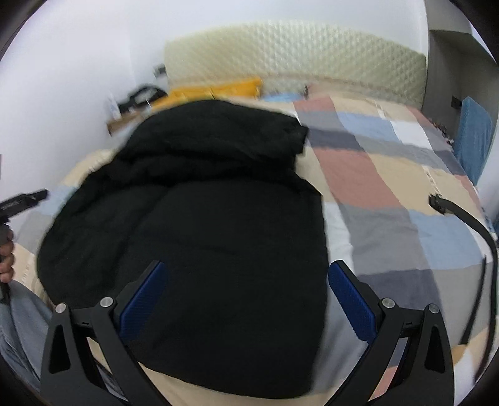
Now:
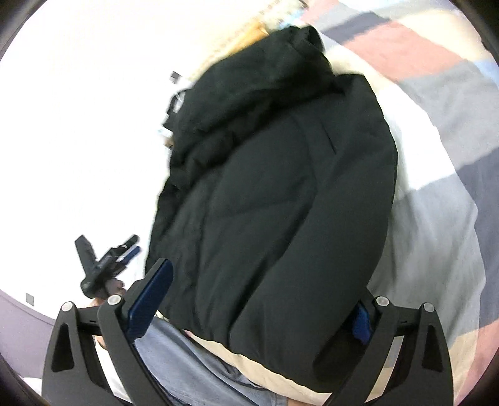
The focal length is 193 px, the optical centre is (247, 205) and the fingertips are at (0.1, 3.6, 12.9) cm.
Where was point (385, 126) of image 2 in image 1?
[323, 234]
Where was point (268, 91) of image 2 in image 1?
[246, 157]
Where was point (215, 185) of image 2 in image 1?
[156, 202]
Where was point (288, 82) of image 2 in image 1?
[264, 160]
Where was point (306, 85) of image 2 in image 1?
[275, 170]
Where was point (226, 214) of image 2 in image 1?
[165, 237]
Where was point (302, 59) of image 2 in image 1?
[288, 153]
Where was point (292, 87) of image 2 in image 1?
[266, 166]
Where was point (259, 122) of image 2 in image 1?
[221, 174]
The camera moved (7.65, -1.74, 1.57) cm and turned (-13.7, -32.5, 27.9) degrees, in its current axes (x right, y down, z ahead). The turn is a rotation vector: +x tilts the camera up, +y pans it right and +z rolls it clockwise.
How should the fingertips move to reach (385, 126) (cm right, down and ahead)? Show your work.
In image 1: (323, 234)
Lens distortion: too large to triangulate
Depth by eye ≈ 13.8 cm
Right of the camera ≈ 13.2 cm
Down from the camera ≈ -7.6 cm
Offset = (right, down, depth) − fingertips = (13.2, -7.6, 13.8) − (0.1, 3.6, 12.9) = (13.1, -11.2, 0.9) cm
Is that point where the fingertips would close? no
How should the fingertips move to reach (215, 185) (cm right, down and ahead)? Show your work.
In image 1: (156, 202)
Lens distortion: too large to triangulate
Depth by eye ≈ 32.4 cm
Right of the camera = (x − centre x) × depth ÷ focal length = (215 − 247) × 32.4 ÷ 193 = -5.4 cm
Down from the camera = (y − centre y) × depth ÷ focal length = (185 − 205) × 32.4 ÷ 193 = -3.4 cm
Offset = (right, down, depth) − fingertips = (-5.4, -3.4, 32.4) − (0.1, 3.6, 12.9) = (-5.5, -7.0, 19.5) cm
Is that point where the fingertips would close? no
